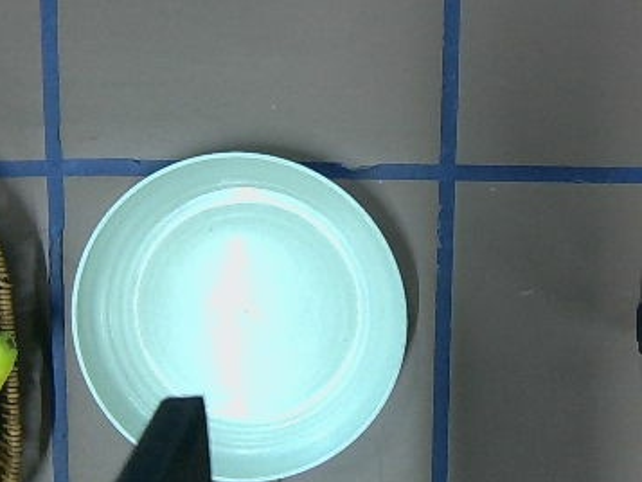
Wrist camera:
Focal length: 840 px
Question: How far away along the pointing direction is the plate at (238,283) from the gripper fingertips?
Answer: 0.344 m

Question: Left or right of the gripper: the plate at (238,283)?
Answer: Left

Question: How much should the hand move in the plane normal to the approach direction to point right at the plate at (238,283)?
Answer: Left by 0.118 m and down by 0.079 m

